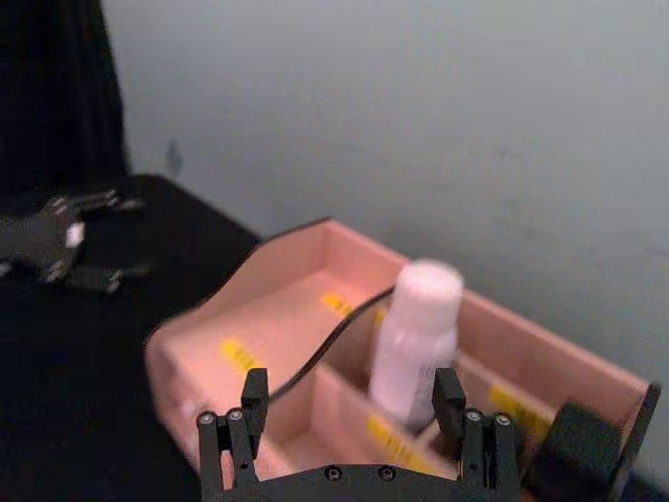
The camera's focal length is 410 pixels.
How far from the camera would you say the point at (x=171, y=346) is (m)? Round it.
0.31 m
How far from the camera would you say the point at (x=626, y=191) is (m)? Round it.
0.30 m
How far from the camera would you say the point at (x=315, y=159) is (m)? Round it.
0.51 m
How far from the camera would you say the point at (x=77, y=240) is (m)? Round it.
0.34 m
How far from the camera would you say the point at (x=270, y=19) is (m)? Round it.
0.49 m
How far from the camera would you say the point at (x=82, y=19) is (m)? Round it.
0.78 m
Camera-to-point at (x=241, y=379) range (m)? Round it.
0.29 m
